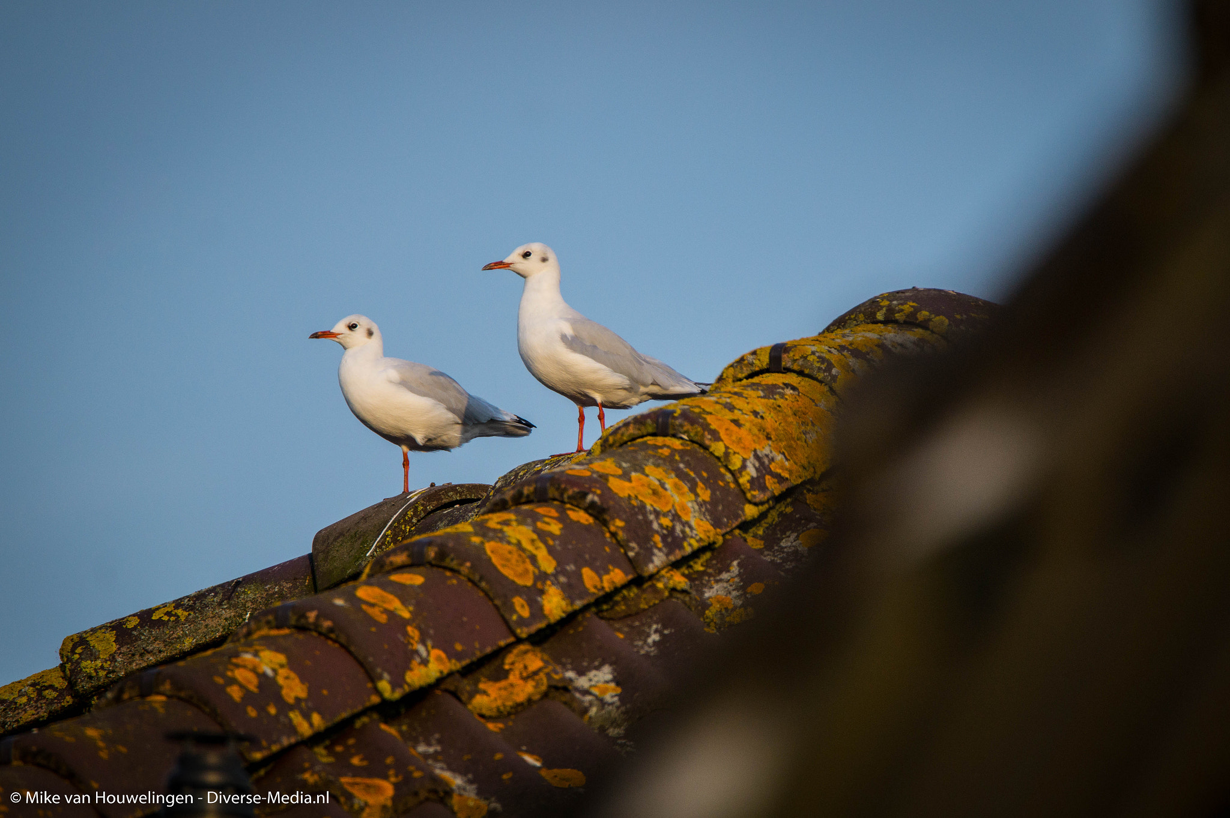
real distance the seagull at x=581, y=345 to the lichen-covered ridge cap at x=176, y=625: 842 millimeters.
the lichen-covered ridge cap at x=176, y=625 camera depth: 1610 millimeters.
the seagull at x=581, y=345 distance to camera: 2227 millimeters.
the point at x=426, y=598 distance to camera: 1075 millimeters.
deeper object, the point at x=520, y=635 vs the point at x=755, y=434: The point at x=755, y=434.
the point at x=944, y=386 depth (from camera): 720 millimeters.
